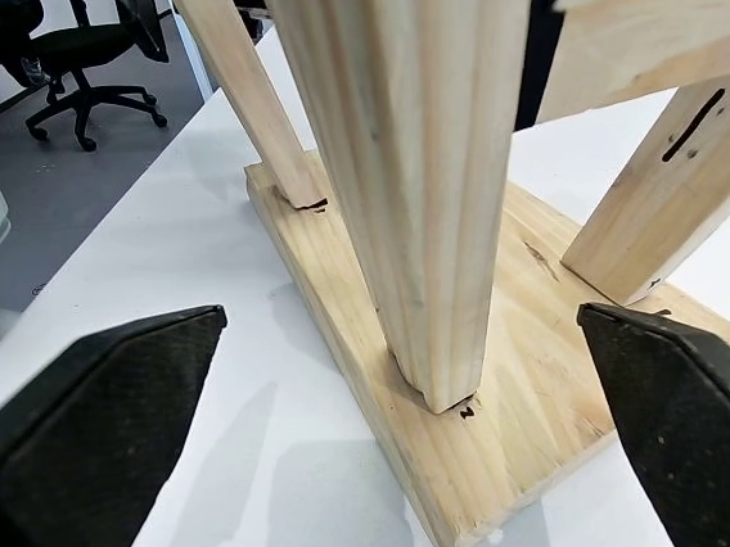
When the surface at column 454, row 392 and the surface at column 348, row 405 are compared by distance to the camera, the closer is the surface at column 454, row 392.
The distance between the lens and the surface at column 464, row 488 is 10.6cm.
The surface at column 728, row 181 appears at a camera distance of 10.5cm.
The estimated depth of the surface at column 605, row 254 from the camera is 14.7cm.
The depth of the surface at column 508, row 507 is 10.4cm.
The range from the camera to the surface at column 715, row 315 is 13.5cm.
